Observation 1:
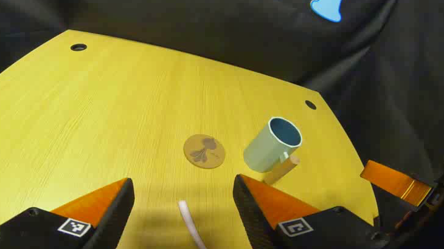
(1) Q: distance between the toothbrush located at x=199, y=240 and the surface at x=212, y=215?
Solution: ~54mm
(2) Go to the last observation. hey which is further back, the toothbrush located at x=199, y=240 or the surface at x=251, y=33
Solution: The surface at x=251, y=33
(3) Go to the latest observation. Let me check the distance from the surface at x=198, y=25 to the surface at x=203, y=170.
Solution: ~530mm
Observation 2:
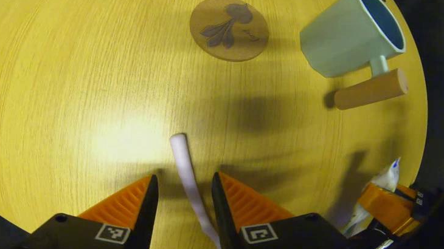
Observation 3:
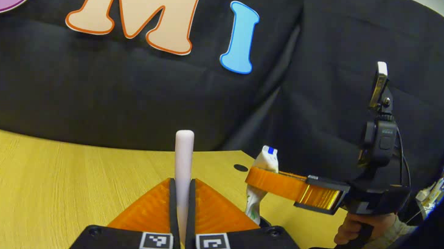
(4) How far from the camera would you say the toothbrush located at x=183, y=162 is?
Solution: ~128mm
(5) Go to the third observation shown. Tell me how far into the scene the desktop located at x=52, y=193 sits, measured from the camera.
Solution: ~227mm
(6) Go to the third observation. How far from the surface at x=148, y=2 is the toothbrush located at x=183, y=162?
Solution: ~479mm
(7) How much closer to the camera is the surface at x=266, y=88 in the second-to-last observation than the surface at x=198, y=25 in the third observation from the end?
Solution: 394mm
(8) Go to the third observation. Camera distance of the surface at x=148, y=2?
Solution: ~375mm
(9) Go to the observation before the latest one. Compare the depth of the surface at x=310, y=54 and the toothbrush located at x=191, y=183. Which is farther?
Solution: The surface at x=310, y=54
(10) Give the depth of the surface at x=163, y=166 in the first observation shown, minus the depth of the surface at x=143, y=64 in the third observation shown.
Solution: -155mm
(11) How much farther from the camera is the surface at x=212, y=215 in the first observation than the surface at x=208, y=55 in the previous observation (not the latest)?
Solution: 109mm
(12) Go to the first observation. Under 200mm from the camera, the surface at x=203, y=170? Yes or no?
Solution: No
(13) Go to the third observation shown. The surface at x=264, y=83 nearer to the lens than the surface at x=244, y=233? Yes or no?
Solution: No
